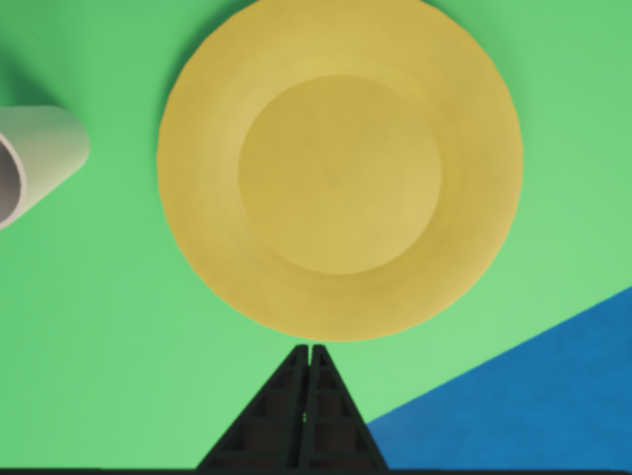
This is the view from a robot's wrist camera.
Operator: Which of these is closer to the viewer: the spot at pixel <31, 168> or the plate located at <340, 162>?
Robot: The spot at pixel <31, 168>.
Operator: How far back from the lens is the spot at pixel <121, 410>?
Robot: About 46.8cm.
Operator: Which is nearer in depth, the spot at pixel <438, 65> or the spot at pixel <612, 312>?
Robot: The spot at pixel <438, 65>.
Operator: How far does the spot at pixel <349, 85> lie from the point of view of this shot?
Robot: About 35.3cm.
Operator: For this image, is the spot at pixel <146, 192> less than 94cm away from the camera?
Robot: Yes.
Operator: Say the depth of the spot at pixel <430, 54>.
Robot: About 33.5cm.
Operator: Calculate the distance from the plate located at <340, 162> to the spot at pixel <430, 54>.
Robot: About 9.5cm.
